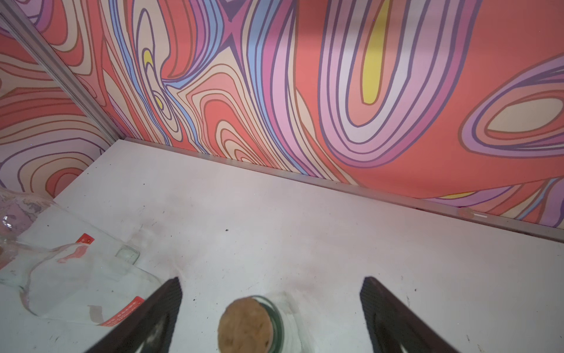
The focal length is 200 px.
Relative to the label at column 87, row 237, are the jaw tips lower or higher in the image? lower
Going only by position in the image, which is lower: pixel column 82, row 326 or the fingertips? pixel column 82, row 326
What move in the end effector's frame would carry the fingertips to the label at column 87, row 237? left by 290 mm, then down by 129 mm, then forward by 171 mm
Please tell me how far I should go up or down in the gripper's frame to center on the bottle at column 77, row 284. down by 93 mm
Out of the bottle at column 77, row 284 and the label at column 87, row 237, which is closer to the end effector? the bottle
